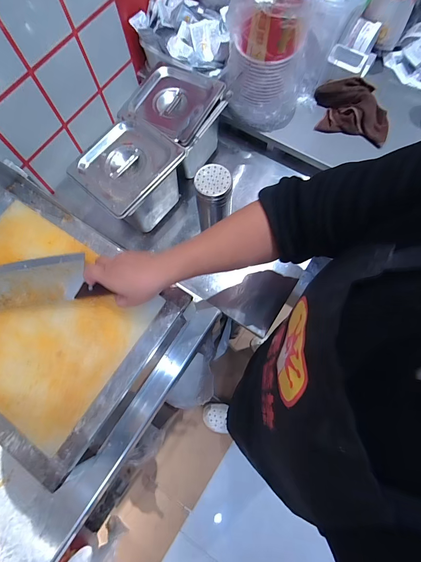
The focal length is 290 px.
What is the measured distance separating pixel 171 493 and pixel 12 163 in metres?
1.25

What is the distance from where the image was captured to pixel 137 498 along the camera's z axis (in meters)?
1.14

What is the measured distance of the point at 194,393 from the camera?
0.96 m

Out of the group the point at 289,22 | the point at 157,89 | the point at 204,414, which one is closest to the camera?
the point at 289,22

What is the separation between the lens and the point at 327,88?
2.082ft

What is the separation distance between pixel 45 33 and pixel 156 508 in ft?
5.09

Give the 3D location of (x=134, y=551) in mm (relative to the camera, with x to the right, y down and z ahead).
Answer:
(-296, 1050, 1120)

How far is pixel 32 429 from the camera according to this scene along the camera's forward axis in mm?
422

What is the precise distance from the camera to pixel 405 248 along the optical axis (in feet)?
0.75

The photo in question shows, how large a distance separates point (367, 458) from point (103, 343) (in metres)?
0.38

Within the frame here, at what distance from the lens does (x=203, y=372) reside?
101.0 cm

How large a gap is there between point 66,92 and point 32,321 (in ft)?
1.83

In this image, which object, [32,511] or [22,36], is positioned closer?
[32,511]

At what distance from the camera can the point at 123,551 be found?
43.81 inches

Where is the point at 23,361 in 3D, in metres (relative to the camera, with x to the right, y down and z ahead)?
(-0.294, 0.126, 0.453)

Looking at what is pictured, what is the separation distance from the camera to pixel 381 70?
690 millimetres

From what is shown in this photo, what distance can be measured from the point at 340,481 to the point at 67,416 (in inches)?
14.88

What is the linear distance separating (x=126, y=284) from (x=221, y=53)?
1.801ft

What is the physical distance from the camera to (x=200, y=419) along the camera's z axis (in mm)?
1190

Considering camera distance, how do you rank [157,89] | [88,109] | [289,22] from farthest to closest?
[88,109]
[157,89]
[289,22]

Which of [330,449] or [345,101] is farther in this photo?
[345,101]

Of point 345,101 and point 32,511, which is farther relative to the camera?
point 345,101

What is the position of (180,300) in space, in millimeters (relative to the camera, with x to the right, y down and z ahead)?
(-50, 32, 474)
